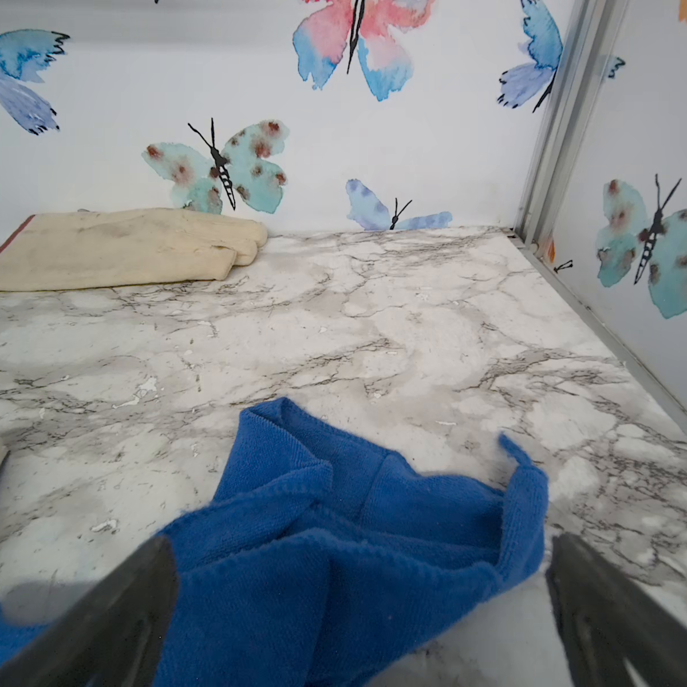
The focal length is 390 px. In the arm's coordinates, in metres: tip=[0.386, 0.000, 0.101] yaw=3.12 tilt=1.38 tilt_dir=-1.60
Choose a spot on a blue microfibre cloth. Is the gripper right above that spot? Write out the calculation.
Blue microfibre cloth: pixel (347, 554)
Where the gripper would land: (347, 647)
Error right in the picture: about 0.000 m
Error up in the picture: about 0.019 m
Picture right, in the arm's axes = (cos(yaw), sin(yaw)) = (cos(3.12), sin(3.12)) = (-1.000, 0.022)
Picture up, in the arm's axes = (-sin(yaw), cos(yaw)) = (-0.022, -1.000)
Move = error right * picture right + error up * picture up = 0.000 * (-1.000, 0.022) + 0.019 * (-0.022, -1.000) = (0.000, -0.019) m
Target = tip + move = (0.386, 0.000) + (0.000, -0.019) = (0.386, -0.019) m
Distance to move = sqrt(0.000^2 + (-0.019)^2) = 0.019 m
Lined up (within 0.02 m)? 0.019 < 0.02, so yes
